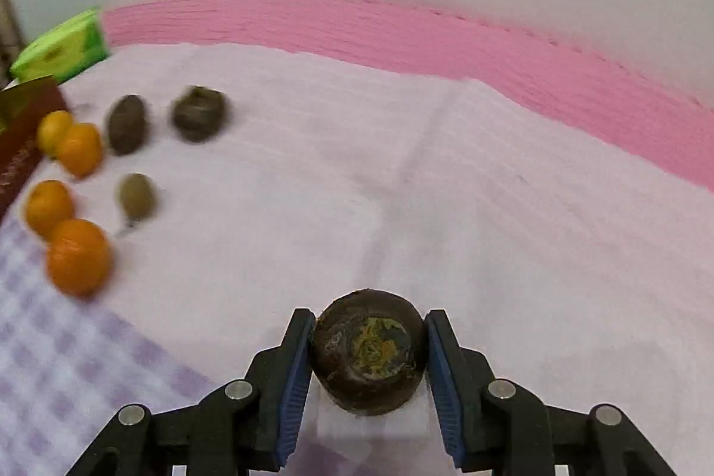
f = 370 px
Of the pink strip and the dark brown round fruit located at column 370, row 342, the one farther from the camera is the pink strip.
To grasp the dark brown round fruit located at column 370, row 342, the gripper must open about 1.4 inches.
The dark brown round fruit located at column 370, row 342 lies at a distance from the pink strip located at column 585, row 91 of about 11.2 inches.
